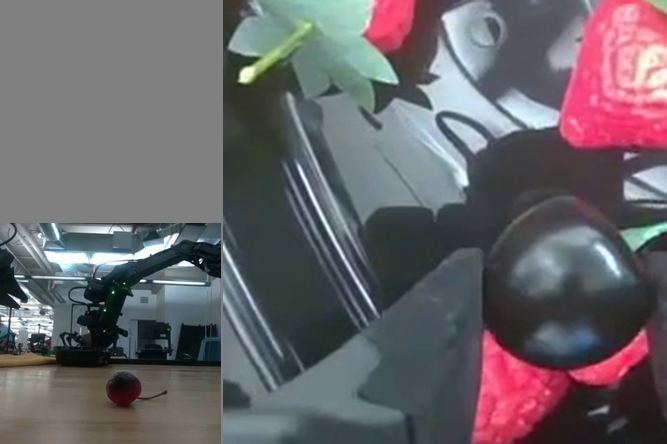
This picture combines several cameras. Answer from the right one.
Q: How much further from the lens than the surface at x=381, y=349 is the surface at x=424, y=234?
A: 6.9 centimeters.
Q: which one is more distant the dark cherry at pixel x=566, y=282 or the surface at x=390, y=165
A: The surface at x=390, y=165.
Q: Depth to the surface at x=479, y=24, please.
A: 13.6 centimeters.
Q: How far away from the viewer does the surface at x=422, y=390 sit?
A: 6.5 centimeters.
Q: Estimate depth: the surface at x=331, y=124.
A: 14.3 centimeters.
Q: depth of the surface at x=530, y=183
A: 13.6 centimeters.
